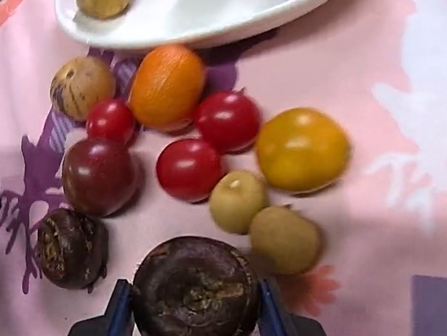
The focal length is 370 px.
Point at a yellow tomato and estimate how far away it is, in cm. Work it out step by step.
Position in the image: (302, 149)
Endpoints: (283, 111), (321, 188)
Size in pixels = sqrt((321 - 283)^2 + (188 - 111)^2) = 86 px
Physical size ≈ 3.6 cm
Distance = focal length * physical size / size in pixels = 370 * 3.6 / 86 = 15.5 cm
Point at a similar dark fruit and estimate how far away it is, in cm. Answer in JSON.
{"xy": [196, 308], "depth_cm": 10.8}
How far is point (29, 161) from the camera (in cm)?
23.3
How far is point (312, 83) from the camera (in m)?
0.19
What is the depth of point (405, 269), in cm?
13.8
